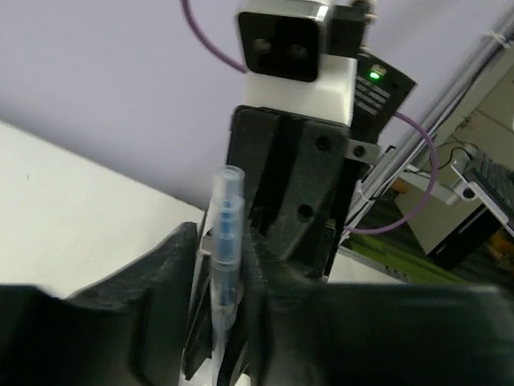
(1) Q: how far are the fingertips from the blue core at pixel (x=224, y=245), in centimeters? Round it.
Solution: 3
